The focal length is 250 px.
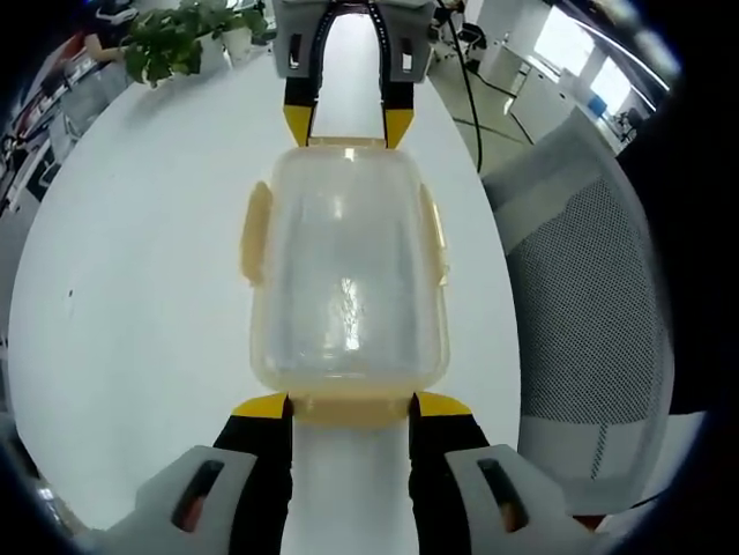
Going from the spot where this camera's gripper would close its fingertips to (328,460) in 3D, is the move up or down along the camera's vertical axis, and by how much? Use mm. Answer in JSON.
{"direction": "down", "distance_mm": 96}

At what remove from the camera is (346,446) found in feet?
0.537

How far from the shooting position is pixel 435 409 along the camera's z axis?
8.9 centimetres

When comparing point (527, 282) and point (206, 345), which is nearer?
point (206, 345)

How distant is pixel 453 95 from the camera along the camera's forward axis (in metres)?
1.878

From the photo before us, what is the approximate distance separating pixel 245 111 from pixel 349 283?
0.352 m

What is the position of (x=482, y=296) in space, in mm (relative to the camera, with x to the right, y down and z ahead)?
(119, 17, 224)

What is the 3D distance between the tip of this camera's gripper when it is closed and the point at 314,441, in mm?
94

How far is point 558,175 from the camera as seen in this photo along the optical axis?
0.669ft

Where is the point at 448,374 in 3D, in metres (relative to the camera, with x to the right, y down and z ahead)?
(0.075, 0.082, 0.194)

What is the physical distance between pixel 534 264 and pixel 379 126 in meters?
0.279

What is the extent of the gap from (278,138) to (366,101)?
168 mm

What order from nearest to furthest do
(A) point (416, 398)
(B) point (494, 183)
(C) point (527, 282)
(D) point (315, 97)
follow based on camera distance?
(A) point (416, 398) < (D) point (315, 97) < (C) point (527, 282) < (B) point (494, 183)

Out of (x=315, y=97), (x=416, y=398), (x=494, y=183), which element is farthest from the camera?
(x=494, y=183)

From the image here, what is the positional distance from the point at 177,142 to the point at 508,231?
1.703 feet

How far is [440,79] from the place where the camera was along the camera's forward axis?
2027 mm

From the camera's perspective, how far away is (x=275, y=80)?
13.47 inches

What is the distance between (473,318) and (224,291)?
233 millimetres

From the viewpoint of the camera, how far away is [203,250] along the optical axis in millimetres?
208

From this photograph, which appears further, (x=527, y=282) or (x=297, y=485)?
(x=527, y=282)

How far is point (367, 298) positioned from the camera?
0.564 ft

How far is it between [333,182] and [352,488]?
0.256m

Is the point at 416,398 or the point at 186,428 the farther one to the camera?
the point at 186,428

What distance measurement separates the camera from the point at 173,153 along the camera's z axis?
25.4 cm

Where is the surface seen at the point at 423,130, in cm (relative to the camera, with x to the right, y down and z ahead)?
(9.1, -22.5, 31.1)

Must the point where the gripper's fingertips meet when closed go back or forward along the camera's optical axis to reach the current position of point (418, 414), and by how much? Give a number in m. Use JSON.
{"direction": "back", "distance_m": 0.037}

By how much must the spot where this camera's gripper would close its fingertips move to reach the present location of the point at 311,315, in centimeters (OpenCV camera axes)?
(-3.2, -2.6, 4.0)
